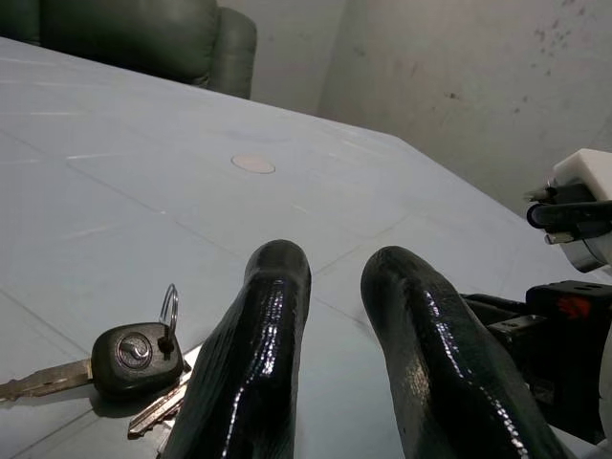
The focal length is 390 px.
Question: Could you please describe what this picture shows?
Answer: Two shiny black gripper fingers reach over a pale tiled surface with a set of keys at the left, a white and black device at the right, and a dark green padded seat and a marked wall in the background.

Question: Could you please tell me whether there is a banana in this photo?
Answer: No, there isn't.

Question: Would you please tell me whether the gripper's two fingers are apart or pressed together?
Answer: The gripper's two fingers are apart, with a gap between them.

Question: Which is nearer to us in this shot, the black-headed car key located at (135, 352) or point (516, 44)?
Answer: It looks like the black-headed car key located at (135, 352) is nearer.

Question: Looking at this photo, would you say point (484, 85) is nearer to the camera than point (483, 240)? (Y/N)
Answer: N

